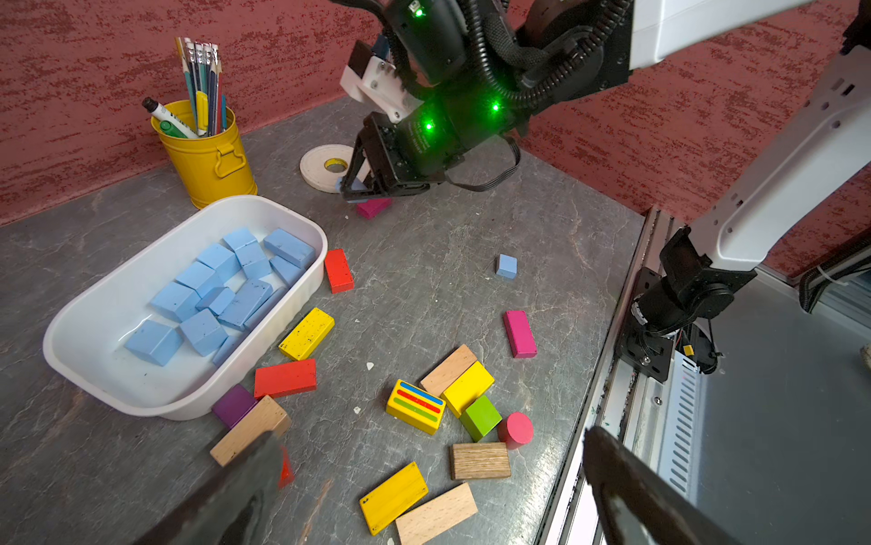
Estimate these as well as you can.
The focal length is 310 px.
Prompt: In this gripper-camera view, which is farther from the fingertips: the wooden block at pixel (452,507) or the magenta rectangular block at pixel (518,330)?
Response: magenta rectangular block

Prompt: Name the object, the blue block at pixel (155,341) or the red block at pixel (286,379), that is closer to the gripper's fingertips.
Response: red block

